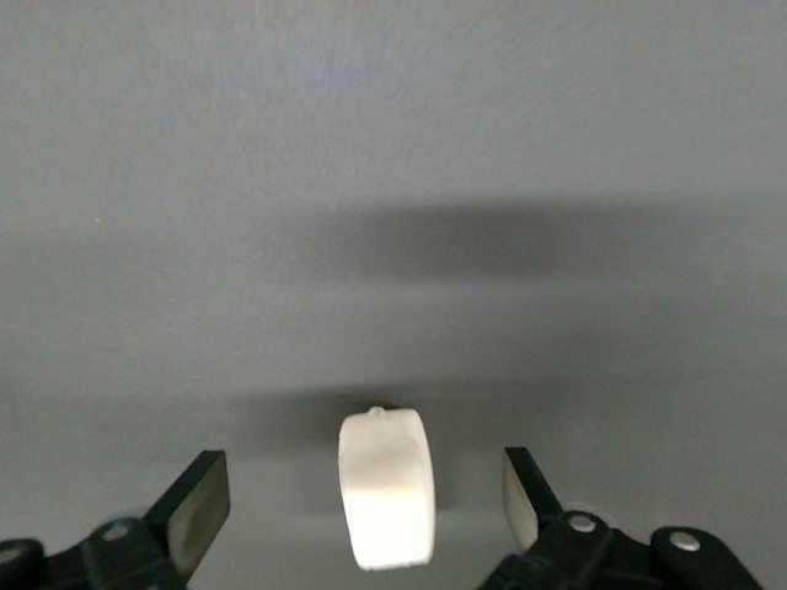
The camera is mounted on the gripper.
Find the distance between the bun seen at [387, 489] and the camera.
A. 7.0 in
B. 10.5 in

A.

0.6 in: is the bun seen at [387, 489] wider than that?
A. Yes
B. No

A.

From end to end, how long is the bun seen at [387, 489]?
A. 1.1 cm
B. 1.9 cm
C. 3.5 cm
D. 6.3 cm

D.

